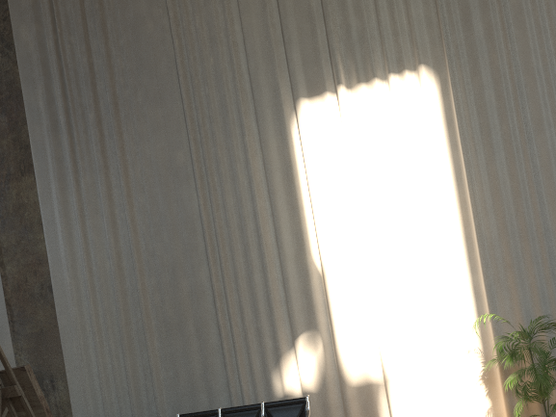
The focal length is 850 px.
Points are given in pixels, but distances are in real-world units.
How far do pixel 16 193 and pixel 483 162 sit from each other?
6913 mm

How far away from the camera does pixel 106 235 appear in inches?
470

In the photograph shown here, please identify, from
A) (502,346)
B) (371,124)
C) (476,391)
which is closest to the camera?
(502,346)

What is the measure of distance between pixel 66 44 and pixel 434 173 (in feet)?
18.4

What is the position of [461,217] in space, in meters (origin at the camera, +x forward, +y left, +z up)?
(9.87, -2.14, -0.09)

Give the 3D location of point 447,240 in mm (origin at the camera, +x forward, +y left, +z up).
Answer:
(9874, -1985, -363)

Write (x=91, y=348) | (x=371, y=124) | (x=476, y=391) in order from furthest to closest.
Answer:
(x=91, y=348), (x=371, y=124), (x=476, y=391)

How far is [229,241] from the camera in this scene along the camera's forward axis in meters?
11.1

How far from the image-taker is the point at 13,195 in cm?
1295

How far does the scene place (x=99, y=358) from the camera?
465 inches

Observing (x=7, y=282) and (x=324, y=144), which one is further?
(x=7, y=282)

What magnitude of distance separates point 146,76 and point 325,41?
255 centimetres

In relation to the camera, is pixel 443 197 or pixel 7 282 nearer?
pixel 443 197

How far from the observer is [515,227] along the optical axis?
9.56m

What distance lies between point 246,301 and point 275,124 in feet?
7.46

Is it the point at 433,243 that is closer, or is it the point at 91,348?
the point at 433,243

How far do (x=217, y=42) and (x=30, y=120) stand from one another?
124 inches

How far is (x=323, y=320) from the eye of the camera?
34.5 feet

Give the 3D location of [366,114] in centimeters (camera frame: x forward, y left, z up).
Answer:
(1046, -108, 112)

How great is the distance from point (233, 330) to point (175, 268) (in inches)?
47.1

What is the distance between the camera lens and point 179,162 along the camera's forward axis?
11547 mm

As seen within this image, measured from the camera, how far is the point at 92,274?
12.0 metres

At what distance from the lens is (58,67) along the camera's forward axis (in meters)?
12.5
